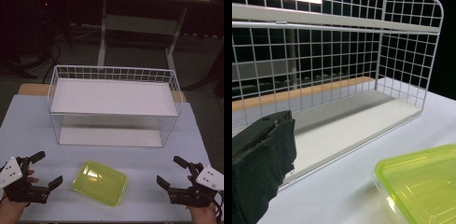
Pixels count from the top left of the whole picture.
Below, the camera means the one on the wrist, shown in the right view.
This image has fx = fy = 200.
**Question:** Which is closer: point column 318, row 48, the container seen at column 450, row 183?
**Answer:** The container seen at column 450, row 183

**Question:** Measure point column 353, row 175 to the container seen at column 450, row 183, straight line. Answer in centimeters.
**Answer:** 13.4 cm

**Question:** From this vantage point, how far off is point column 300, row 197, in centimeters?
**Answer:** 25.5 cm

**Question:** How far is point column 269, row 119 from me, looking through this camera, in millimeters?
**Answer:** 84 mm

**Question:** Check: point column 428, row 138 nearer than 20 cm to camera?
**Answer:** No

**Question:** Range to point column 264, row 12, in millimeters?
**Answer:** 188 mm

